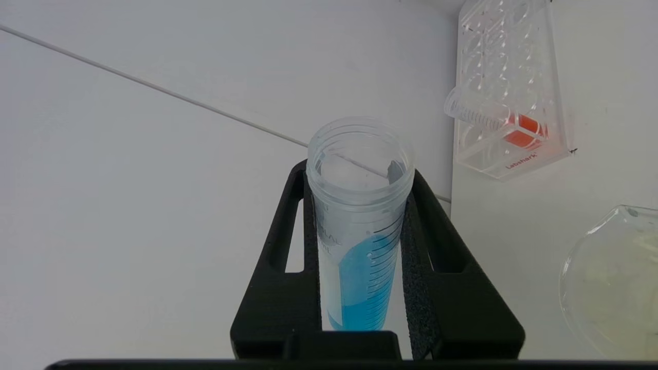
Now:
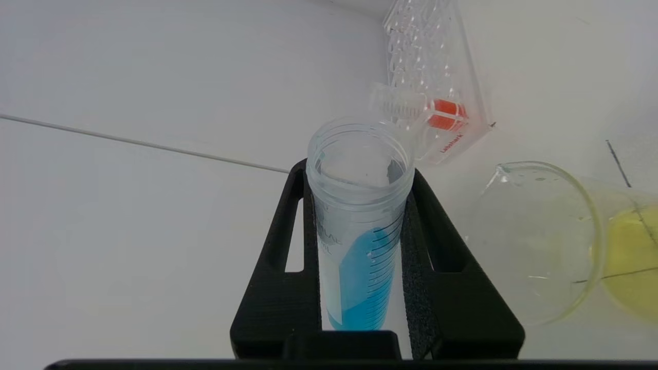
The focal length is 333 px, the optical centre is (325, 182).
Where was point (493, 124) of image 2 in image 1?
[574, 150]
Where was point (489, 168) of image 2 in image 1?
[559, 194]
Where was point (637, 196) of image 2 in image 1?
out of view
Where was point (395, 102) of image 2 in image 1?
[474, 109]
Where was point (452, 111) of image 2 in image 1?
[533, 129]
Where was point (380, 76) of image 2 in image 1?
[443, 75]
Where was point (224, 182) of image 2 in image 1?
[279, 157]
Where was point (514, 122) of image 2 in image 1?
[600, 153]
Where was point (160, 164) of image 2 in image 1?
[220, 127]
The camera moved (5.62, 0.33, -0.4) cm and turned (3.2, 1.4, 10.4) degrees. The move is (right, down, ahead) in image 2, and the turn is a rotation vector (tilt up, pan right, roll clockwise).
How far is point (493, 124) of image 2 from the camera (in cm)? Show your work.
In image 1: (574, 150)
Lens distortion: small
Corrected for the turn = (574, 150) rotated by (-3.2, -1.4, -10.4) degrees = (552, 126)
Shift in x = 552 - 493 = 59 px
Pixels from centre = 552 - 325 = 227 px
Depth = (focal length · move right - pixels from centre · move ahead) / shift = (333 · 5.62 - 227 · (-0.4)) / 59 = (1871.46 - (-90.8)) / 59 = 1962.26 / 59 = 33.3 cm
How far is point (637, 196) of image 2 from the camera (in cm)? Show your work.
In image 1: out of view, so can't triangulate
Depth by eye ≈ 21.4 cm
